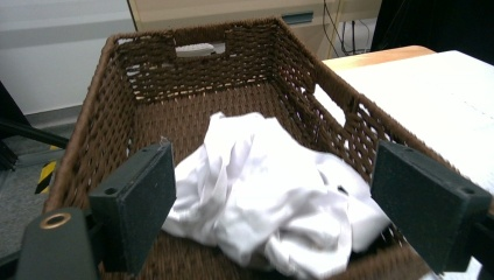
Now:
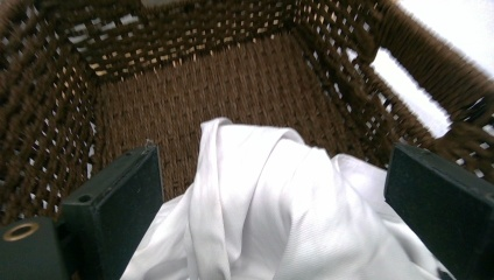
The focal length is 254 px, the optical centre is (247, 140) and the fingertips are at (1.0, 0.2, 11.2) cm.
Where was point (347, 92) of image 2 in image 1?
[302, 113]
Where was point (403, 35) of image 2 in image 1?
[322, 74]
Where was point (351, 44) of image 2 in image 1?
[302, 84]
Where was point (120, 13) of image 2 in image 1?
[162, 60]
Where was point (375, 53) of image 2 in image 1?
[314, 86]
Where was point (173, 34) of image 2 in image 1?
[192, 77]
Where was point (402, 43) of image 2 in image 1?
[322, 78]
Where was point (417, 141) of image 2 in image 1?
[334, 131]
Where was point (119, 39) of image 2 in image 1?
[157, 76]
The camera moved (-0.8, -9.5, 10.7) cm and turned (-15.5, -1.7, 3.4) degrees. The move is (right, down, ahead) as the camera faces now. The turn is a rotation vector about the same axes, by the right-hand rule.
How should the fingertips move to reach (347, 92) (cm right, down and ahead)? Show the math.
In image 1: (302, 113)
Lens distortion: small
Without the rotation = (302, 113) rotated by (15.5, 1.7, -3.4) degrees = (310, 35)
Disparity in y = 35 − 92 = -57 px
Pixels from centre = 35 − 140 = -105 px
Depth = (focal length × move down − pixels from centre × move ahead) ÷ disparity = (254 × (-9.5) − (-105) × 10.7) ÷ (-57) = (-2413 − (-1123.5)) ÷ (-57) = -1289.5 ÷ (-57) = 22.6 cm
Right of the camera = (x − centre x) × depth ÷ focal length = (347 − 247) × 22.6 ÷ 254 = 8.9 cm
Down from the camera = (y − centre y) × depth ÷ focal length = (92 − 140) × 22.6 ÷ 254 = -4.3 cm
Offset = (right, down, depth) − fingertips = (8.9, -4.3, 22.6) − (1.0, 0.2, 11.2) = (7.9, -4.5, 11.4) cm
Between the fingers? no
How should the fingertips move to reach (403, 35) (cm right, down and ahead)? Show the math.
In image 1: (322, 74)
Lens distortion: small
Without the rotation = (322, 74) rotated by (15.5, 1.7, -3.4) degrees = (333, -14)
Disparity in x = 333 − 403 = -70 px
Pixels from centre = 333 − 247 = 86 px
Depth = (focal length × move right − pixels from centre × move ahead) ÷ disparity = (254 × (-0.8) − 86 × 10.7) ÷ (-70) = (-203.2 − 920.2) ÷ (-70) = -1123.4 ÷ (-70) = 16.0 cm
Right of the camera ≈ 10.0 cm
Down from the camera ≈ -6.7 cm
Offset = (right, down, depth) − fingertips = (10.0, -6.7, 16.0) − (1.0, 0.2, 11.2) = (9.0, -6.9, 4.8) cm
Between the fingers? no
